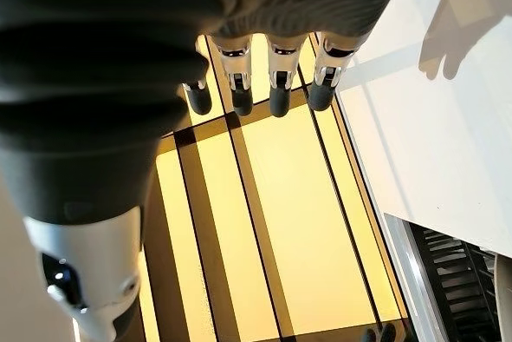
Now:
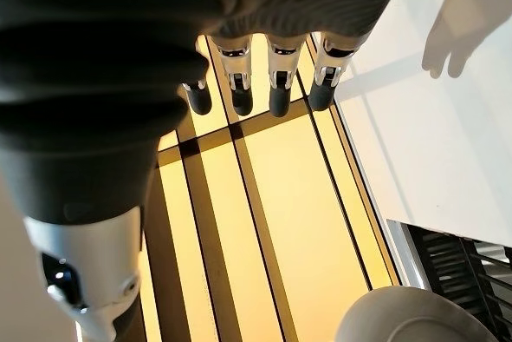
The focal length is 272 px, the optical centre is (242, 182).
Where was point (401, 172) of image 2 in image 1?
[402, 168]
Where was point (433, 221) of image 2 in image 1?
[434, 221]
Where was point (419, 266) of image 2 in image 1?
[419, 262]
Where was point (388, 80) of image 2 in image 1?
[392, 71]
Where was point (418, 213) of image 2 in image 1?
[418, 211]
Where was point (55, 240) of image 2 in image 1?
on the gripper
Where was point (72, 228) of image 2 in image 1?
on the gripper
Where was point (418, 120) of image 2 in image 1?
[424, 116]
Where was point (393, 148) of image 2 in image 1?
[395, 144]
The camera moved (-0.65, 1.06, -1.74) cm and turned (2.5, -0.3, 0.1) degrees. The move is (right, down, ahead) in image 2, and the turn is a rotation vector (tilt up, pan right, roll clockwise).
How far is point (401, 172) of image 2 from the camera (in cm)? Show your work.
In image 1: (402, 168)
Lens distortion: small
With the camera's turn undone = (402, 168) rotated by (-2.5, 0.3, -0.1) degrees = (404, 180)
Shift in y = 180 − 172 = 8 px, too small to triangulate
Depth ≈ 36.0 cm
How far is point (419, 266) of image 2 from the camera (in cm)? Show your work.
In image 1: (419, 262)
Lens distortion: small
With the camera's turn undone = (419, 262) rotated by (-2.5, 0.3, -0.1) degrees = (424, 275)
Shift in y = 275 − 266 = 9 px, too small to triangulate
Depth ≈ 54.4 cm
